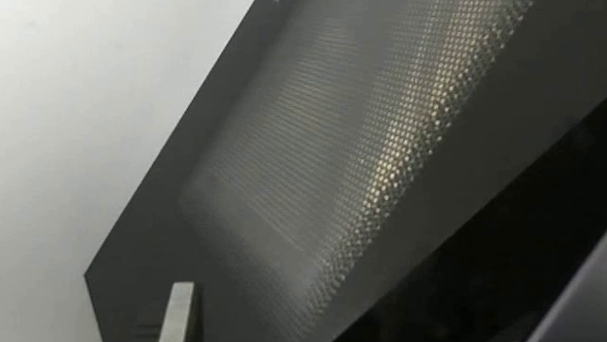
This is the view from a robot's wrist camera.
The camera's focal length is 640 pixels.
Q: what is distance of point (206,37) to the camera
A: roughly 33.0 cm
Q: Let me know the depth of point (54,275).
A: roughly 32.8 cm
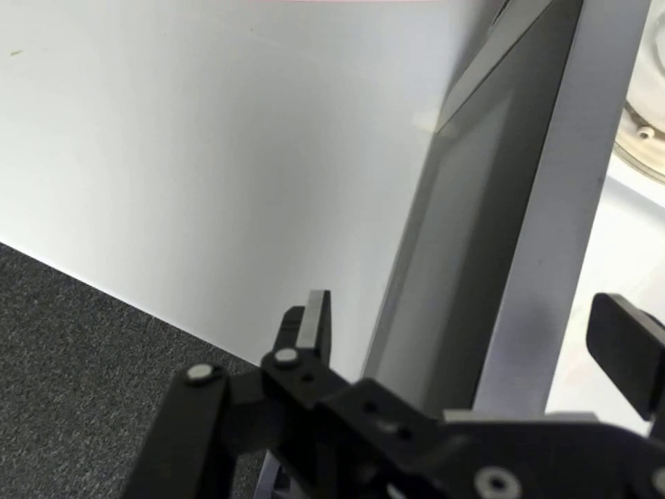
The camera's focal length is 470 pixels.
Q: what is distance of point (85,166) to the camera
A: roughly 41.6 cm
Q: Let me know the depth of point (68,380).
A: roughly 130.1 cm
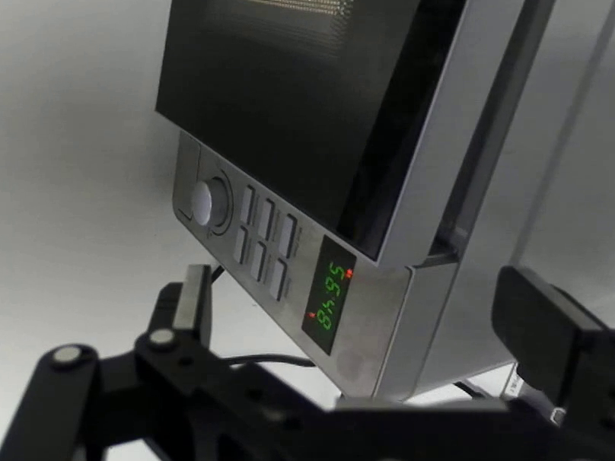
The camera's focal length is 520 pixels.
Q: what is distance of point (443,317) to the camera
A: roughly 23.9 cm
Q: Let me know the depth of point (331,211).
A: roughly 22.0 cm
